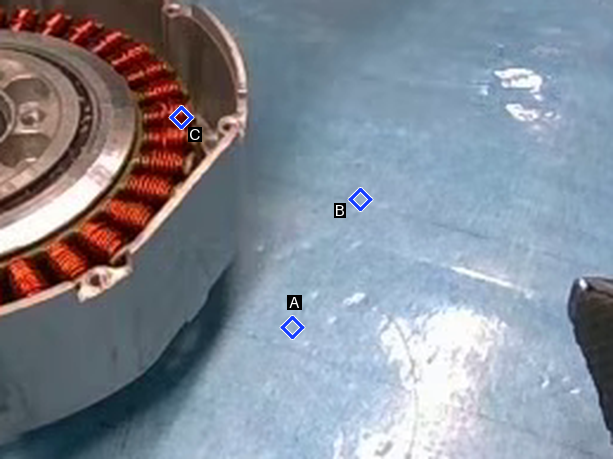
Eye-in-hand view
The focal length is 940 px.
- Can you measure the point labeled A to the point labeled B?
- 3.4 cm
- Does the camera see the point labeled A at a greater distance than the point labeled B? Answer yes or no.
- no
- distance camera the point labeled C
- 14.2 cm
